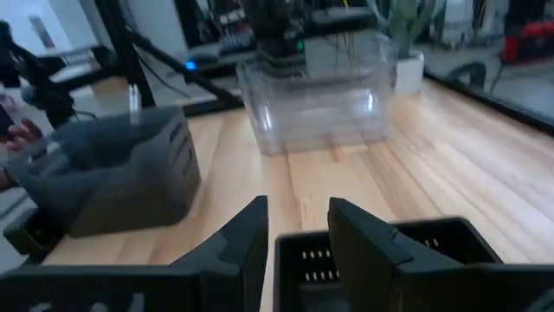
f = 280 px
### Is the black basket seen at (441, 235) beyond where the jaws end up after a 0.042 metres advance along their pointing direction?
yes

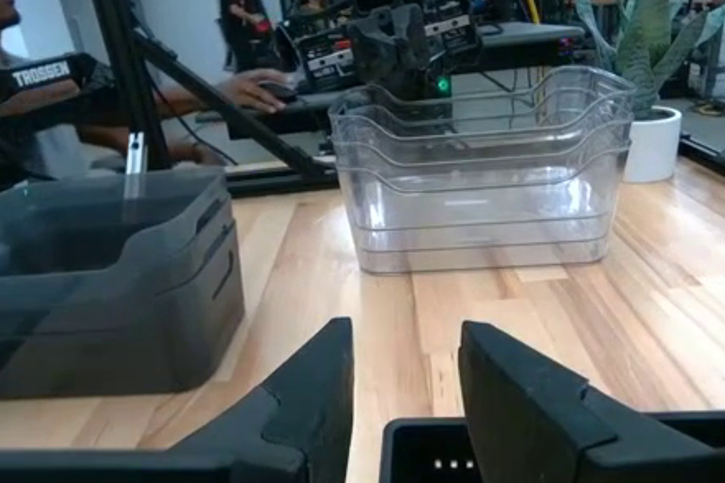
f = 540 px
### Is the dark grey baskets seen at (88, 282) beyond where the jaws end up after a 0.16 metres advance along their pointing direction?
yes

